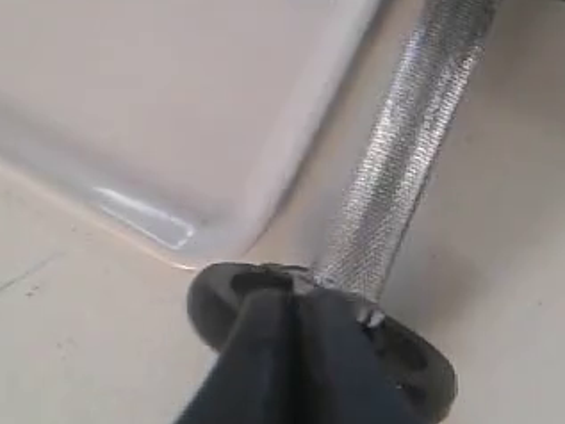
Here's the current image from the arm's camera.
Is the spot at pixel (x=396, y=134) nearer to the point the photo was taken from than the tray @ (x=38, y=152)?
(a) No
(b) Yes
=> b
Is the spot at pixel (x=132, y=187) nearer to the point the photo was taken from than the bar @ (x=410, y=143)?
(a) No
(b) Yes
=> a
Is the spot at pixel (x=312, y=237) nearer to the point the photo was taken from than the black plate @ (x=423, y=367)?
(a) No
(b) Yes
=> a
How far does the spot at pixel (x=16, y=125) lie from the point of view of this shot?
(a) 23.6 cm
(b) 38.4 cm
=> b
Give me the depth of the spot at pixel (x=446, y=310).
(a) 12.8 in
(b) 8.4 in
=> a
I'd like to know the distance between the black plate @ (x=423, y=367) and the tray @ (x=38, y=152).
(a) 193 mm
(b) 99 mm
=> a
